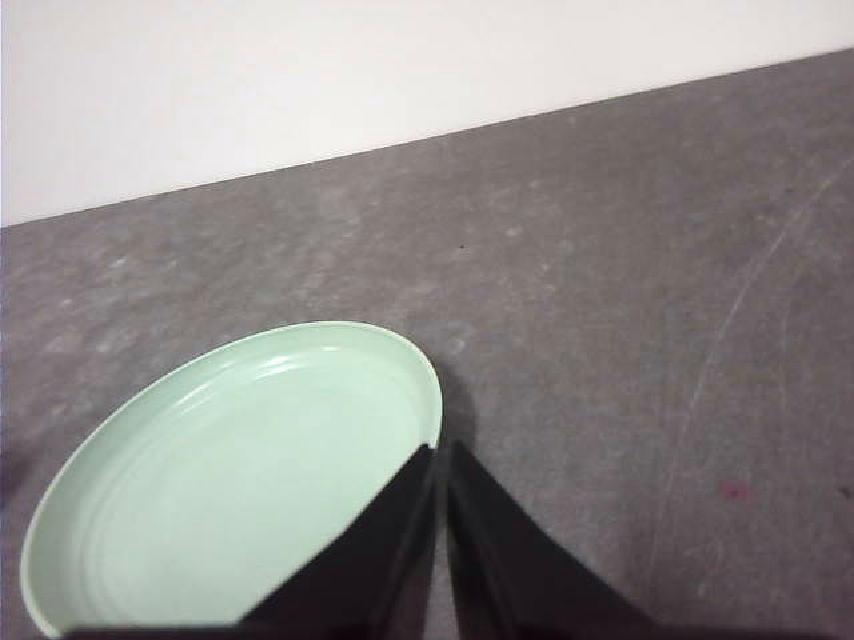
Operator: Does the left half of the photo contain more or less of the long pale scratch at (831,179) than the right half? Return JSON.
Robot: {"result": "less"}
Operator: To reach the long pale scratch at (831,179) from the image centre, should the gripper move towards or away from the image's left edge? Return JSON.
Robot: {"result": "away from"}
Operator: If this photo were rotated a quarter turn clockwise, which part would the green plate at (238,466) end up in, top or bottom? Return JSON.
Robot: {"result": "top"}
